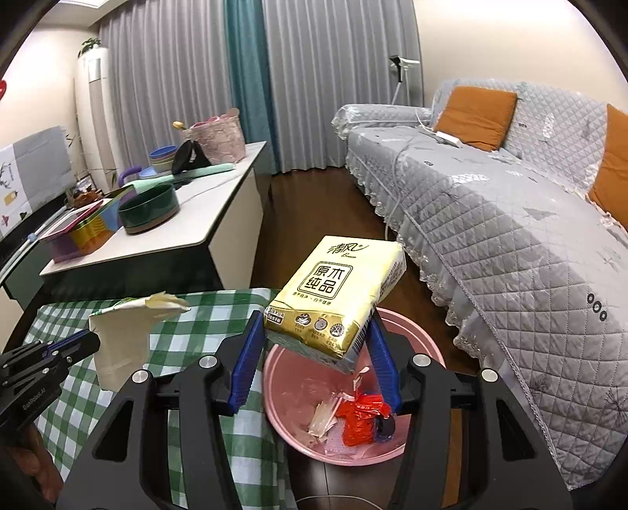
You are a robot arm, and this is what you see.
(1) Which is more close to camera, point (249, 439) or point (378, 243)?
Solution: point (378, 243)
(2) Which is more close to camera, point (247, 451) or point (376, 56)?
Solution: point (247, 451)
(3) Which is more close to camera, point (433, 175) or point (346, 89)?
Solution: point (433, 175)
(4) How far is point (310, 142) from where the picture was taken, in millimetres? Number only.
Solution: 1982
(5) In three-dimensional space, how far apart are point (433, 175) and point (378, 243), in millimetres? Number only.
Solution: 569
